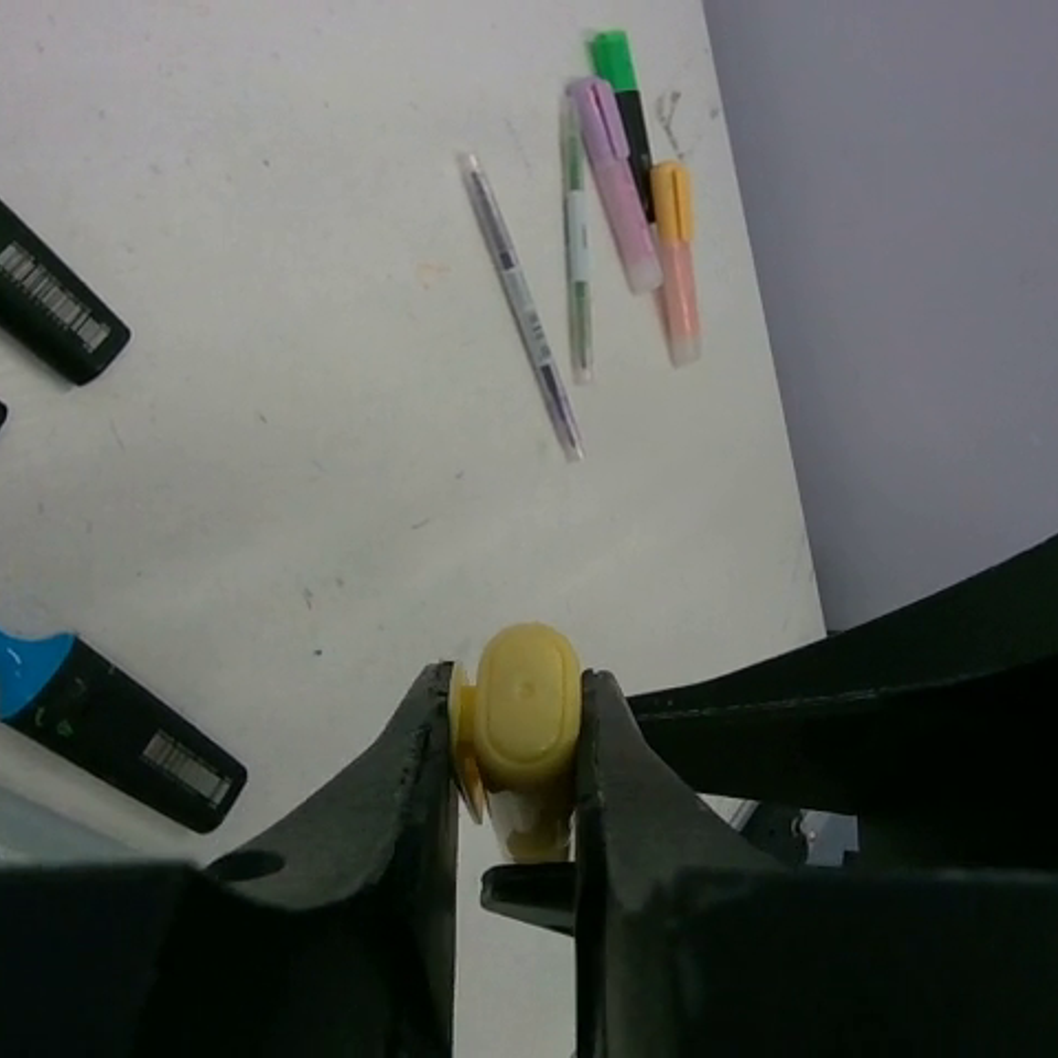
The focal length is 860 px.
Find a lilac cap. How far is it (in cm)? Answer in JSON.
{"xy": [602, 131], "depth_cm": 46.2}
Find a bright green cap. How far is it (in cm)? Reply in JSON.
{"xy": [611, 60], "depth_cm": 47.7}
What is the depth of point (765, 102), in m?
0.645
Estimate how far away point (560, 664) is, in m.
0.118
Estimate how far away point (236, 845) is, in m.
0.284
